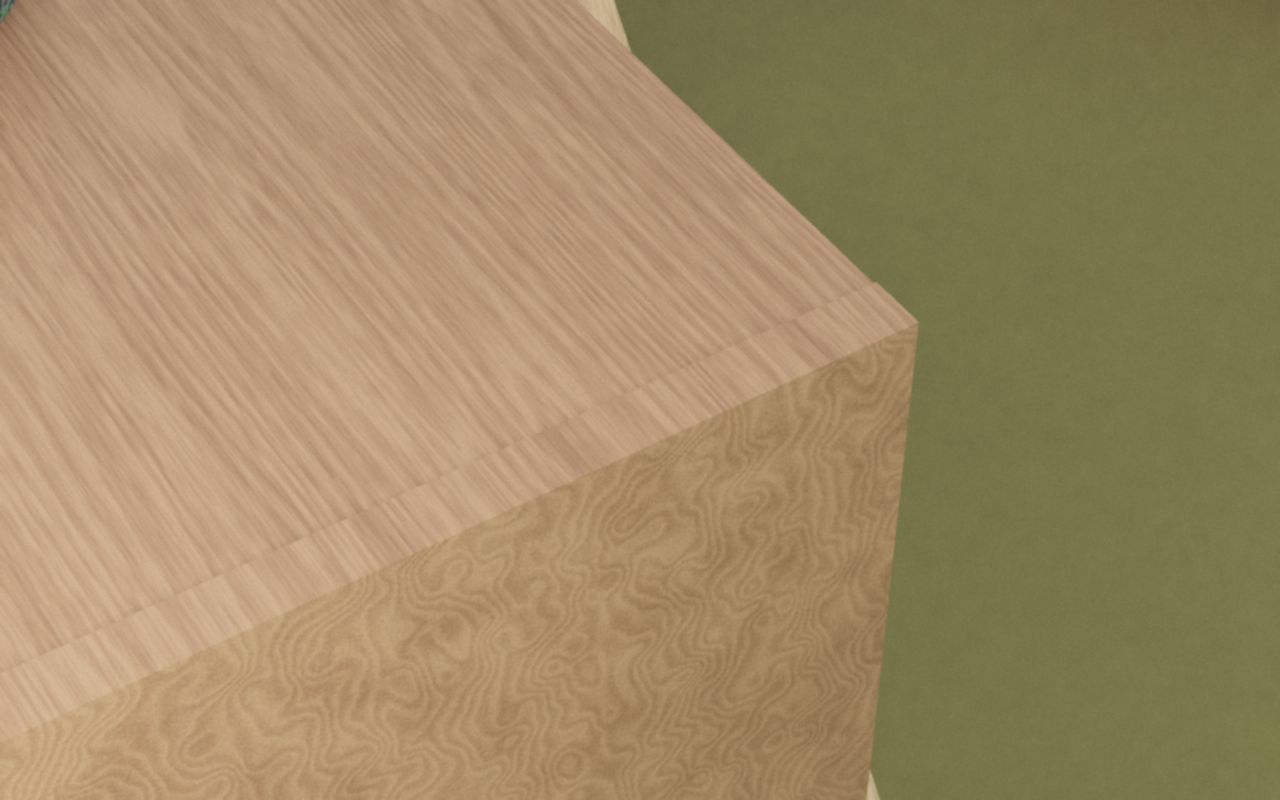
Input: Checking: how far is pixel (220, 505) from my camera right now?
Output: 2.0 feet
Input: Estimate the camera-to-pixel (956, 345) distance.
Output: 8.7 feet
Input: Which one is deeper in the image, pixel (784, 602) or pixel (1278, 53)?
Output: Pixel (1278, 53)
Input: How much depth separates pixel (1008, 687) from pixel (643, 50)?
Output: 2.1 feet
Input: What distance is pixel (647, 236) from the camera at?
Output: 2.2 feet
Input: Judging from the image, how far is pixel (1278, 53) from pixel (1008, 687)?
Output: 3.3 feet
